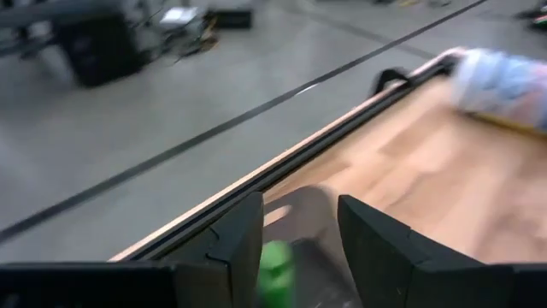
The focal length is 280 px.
Q1. Which is the more faraway one, the spot at pixel (32, 69) or the spot at pixel (179, 116)?
A1. The spot at pixel (32, 69).

Q2. How much further from the camera does the spot at pixel (32, 245) appear to be than the spot at pixel (441, 84)?
A2. About 0.64 m.

Q3. Is the spot at pixel (129, 145) more than 2.3 m from where the picture was taken?
A3. Nope.

Q4. How far is the spot at pixel (479, 178) from where the picture was taken?
A4. About 0.40 m.

Q5. What distance separates the spot at pixel (58, 103) from the camera?
A5. About 2.02 m.

